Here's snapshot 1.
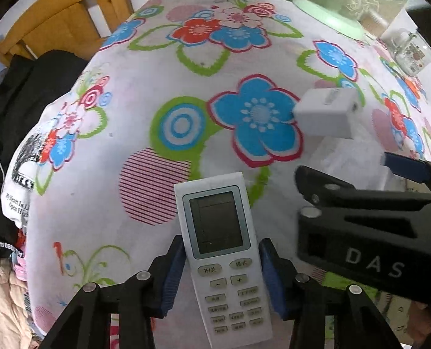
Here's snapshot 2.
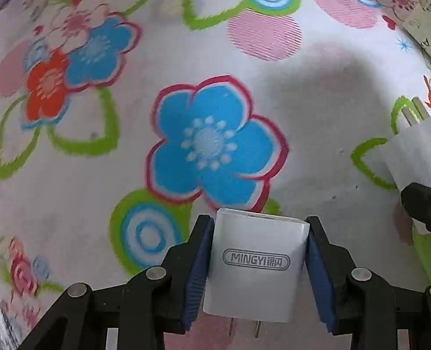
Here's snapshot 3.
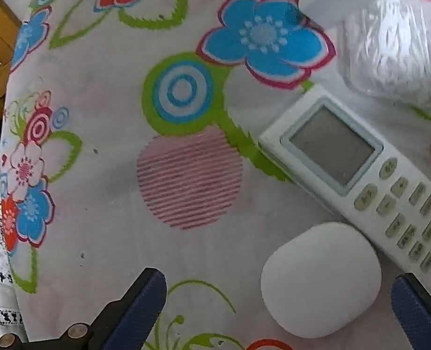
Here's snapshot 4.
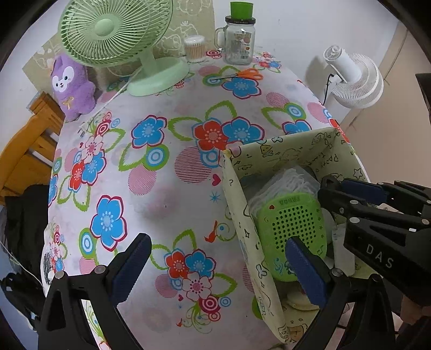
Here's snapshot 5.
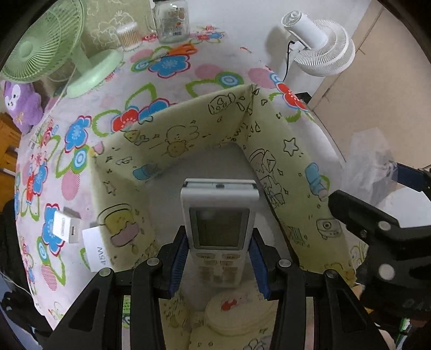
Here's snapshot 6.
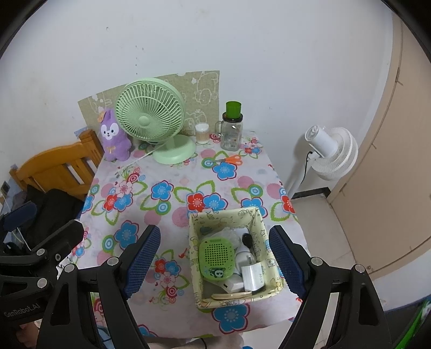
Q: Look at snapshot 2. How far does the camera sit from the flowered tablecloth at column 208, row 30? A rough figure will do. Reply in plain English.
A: The flowered tablecloth at column 208, row 30 lies at roughly 18 centimeters from the camera.
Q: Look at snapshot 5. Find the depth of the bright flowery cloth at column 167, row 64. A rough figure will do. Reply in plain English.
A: From where the picture was taken, the bright flowery cloth at column 167, row 64 is about 25 centimeters away.
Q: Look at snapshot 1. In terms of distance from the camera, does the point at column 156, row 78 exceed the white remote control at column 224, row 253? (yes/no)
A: Yes
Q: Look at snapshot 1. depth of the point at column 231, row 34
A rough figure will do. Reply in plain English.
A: The depth at the point at column 231, row 34 is 18 centimeters.
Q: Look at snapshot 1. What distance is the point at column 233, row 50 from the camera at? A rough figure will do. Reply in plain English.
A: The point at column 233, row 50 has a depth from the camera of 17 centimeters.
